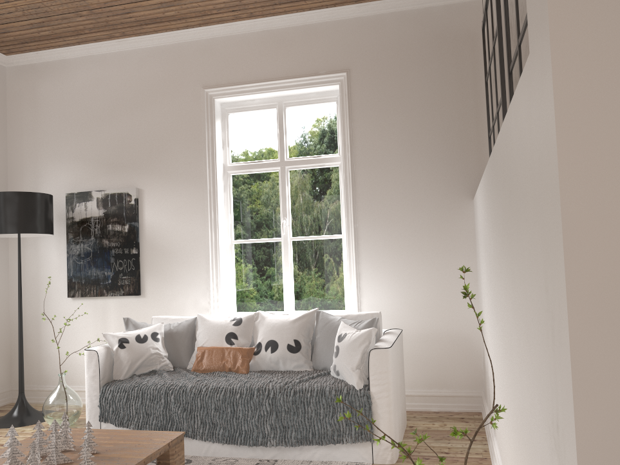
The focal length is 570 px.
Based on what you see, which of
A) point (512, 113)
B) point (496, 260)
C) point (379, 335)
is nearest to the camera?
point (512, 113)

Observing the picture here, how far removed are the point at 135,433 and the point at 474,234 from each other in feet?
8.69

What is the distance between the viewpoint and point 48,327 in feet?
16.4

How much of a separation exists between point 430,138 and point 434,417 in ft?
6.65

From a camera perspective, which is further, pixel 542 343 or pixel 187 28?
pixel 187 28

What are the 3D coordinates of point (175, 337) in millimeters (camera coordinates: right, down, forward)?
(-929, 727, 3948)

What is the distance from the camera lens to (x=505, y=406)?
2257 mm

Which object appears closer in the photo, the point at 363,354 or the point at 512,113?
the point at 512,113

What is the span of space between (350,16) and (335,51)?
29 cm

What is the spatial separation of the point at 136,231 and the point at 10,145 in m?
1.52

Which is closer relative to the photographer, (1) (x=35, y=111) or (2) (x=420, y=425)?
(2) (x=420, y=425)

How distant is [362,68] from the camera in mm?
4432

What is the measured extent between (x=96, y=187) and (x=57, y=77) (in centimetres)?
108

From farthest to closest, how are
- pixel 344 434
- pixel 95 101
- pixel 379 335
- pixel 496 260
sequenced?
1. pixel 95 101
2. pixel 379 335
3. pixel 344 434
4. pixel 496 260

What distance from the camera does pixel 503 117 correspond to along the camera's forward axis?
9.45 ft

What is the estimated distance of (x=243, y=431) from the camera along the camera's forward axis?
3296 millimetres

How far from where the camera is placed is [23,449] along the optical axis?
2.69 meters

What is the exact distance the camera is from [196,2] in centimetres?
426

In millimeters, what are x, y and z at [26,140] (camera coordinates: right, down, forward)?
(-2553, -825, 5148)

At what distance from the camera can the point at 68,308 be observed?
4.97m

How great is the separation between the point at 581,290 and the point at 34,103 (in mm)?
5283

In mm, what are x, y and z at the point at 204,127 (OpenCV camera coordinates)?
(-871, -864, 4718)

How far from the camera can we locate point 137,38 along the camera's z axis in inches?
191
